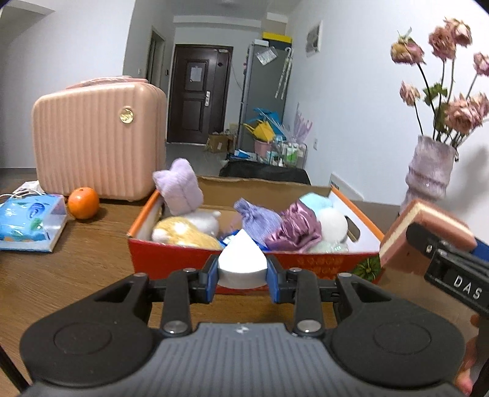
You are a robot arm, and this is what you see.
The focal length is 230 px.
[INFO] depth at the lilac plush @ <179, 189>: 28 centimeters
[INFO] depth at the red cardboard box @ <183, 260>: 22 centimeters
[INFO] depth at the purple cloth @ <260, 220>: 35 centimeters
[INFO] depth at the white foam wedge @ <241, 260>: 14 centimeters
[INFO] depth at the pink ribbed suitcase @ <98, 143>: 36 centimeters
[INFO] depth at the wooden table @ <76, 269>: 24 centimeters
